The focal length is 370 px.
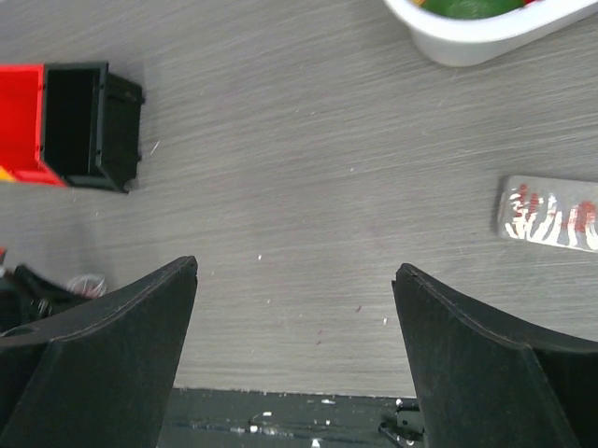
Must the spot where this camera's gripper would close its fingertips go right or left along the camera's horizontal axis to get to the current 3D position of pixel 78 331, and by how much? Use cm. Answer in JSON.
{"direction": "left", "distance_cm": 4.3}

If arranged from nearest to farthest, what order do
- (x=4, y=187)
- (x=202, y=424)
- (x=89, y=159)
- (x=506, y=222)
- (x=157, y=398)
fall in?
1. (x=157, y=398)
2. (x=506, y=222)
3. (x=202, y=424)
4. (x=89, y=159)
5. (x=4, y=187)

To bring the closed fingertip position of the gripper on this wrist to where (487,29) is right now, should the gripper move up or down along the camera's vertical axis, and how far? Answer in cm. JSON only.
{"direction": "up", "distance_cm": 16.5}

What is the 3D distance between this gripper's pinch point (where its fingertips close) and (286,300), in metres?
0.360

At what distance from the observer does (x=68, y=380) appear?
0.068 metres

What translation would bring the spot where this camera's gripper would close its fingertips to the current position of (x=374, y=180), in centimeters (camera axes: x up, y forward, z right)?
(7.1, 30.5, 9.4)

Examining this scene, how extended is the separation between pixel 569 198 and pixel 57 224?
75.2 centimetres

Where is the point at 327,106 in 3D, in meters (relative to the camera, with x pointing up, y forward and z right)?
(0.151, 0.471, 0.035)

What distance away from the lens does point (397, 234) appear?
0.447 m

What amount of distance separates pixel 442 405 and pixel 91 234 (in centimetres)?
64.7

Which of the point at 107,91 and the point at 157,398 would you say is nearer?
the point at 157,398

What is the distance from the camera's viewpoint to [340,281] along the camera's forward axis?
1.553 ft

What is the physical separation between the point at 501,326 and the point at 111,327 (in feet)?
0.291

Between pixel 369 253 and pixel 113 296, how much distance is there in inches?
15.19

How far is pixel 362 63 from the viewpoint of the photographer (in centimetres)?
45.3

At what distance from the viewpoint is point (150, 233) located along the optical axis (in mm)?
571

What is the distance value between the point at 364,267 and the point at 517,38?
0.291 m

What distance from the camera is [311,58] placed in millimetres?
475

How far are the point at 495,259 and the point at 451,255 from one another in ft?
0.153

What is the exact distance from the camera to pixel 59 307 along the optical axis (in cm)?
50.0

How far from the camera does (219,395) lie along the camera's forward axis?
0.540 m

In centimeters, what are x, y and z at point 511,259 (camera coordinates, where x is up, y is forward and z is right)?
(-4.1, 40.7, 23.6)

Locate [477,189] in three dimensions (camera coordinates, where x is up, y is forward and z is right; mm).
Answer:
(40, 416, 203)

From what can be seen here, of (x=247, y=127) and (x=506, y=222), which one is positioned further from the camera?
(x=247, y=127)

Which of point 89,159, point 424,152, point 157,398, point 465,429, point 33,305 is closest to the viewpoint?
point 465,429

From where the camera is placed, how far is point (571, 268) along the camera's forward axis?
1.273 ft
